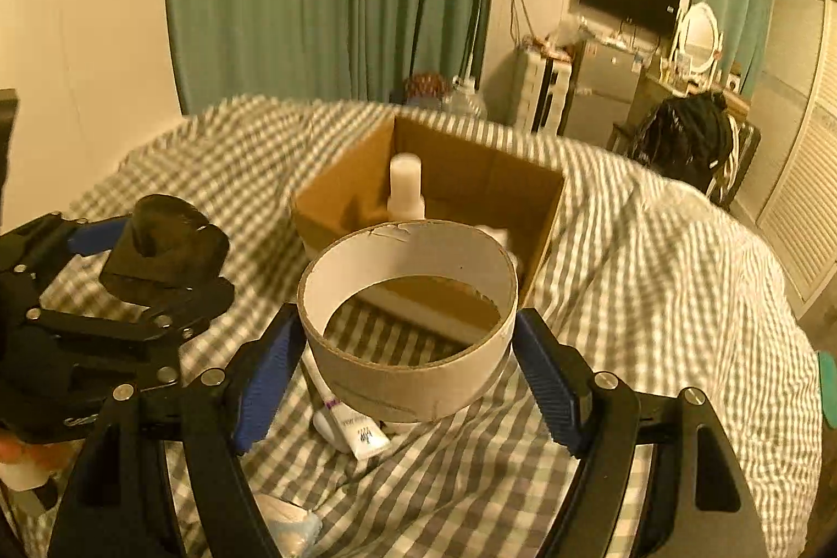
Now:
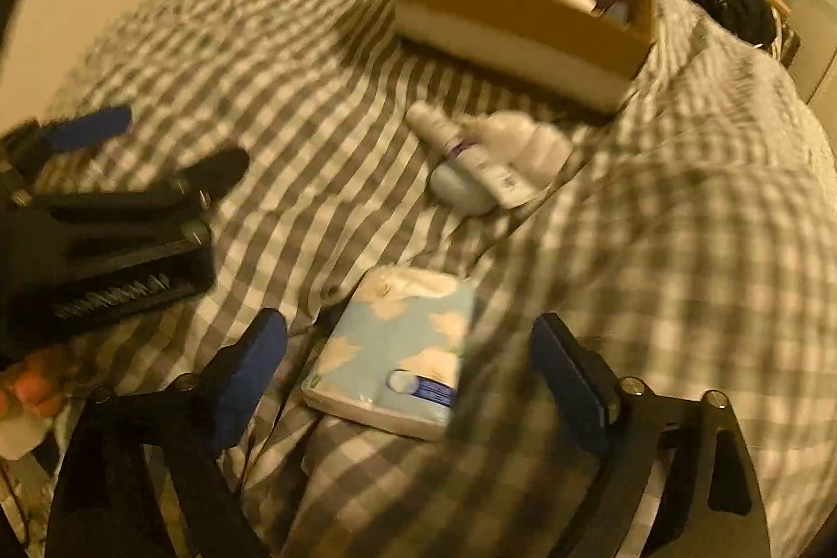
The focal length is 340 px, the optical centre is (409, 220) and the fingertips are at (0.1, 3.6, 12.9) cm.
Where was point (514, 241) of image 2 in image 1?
[361, 485]
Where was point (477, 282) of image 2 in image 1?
[330, 508]
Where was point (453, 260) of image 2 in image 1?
[321, 485]
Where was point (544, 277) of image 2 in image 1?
[370, 517]
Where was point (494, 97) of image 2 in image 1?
[385, 336]
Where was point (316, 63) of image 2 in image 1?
[235, 299]
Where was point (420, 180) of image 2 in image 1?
[306, 417]
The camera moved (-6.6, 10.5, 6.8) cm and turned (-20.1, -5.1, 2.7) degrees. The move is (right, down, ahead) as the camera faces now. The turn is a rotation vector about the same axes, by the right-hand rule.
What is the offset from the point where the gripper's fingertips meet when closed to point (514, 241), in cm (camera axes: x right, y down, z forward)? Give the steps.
In image 1: (361, 485)
Lens distortion: too large to triangulate
Depth ≈ 17.9 cm
Right of the camera ≈ 5.7 cm
Down from the camera ≈ 1.1 cm
From the fingertips = (right, down, depth) - fingertips = (5.7, 1.1, 17.9) - (0.1, 3.6, 12.9) = (5.6, -2.5, 5.0) cm
If I closed now, would that point be between the fingertips? no
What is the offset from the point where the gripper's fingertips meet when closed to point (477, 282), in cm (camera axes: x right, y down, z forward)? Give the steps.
In image 1: (330, 508)
Lens distortion: too large to triangulate
Depth ≈ 17.3 cm
Right of the camera = (x - centre x) × depth / focal length = (477 - 409) × 17.3 / 340 = 3.5 cm
Down from the camera = (y - centre y) × depth / focal length = (282 - 220) × 17.3 / 340 = 3.2 cm
From the fingertips = (right, down, depth) - fingertips = (3.5, 3.2, 17.3) - (0.1, 3.6, 12.9) = (3.4, -0.4, 4.4) cm
If I closed now, would that point be between the fingertips? no
